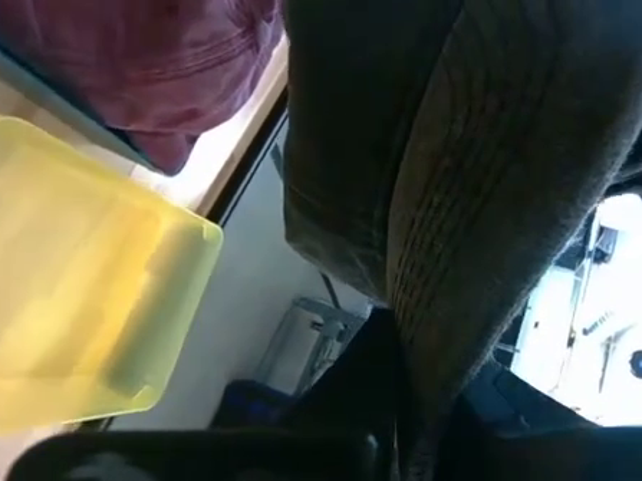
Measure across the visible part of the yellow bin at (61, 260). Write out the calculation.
Actual size ≈ 21.8 cm
Edges: (66, 144), (66, 421)
Size in pixels = 421 - 144 = 277 px
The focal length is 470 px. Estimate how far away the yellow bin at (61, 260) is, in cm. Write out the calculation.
Distance = focal length × actual size / size in pixels = 470 × 21.8 / 277 = 37.0 cm
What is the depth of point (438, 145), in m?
0.085
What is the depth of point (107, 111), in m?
0.295
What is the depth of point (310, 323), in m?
3.437
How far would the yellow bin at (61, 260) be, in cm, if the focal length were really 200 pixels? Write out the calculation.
Distance = focal length × actual size / size in pixels = 200 × 21.8 / 277 = 15.7 cm
